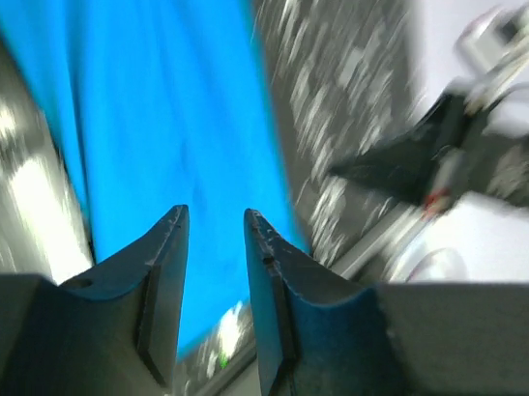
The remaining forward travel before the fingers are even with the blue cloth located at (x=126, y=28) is sixteen centimetres.
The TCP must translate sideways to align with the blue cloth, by seven centimetres left.
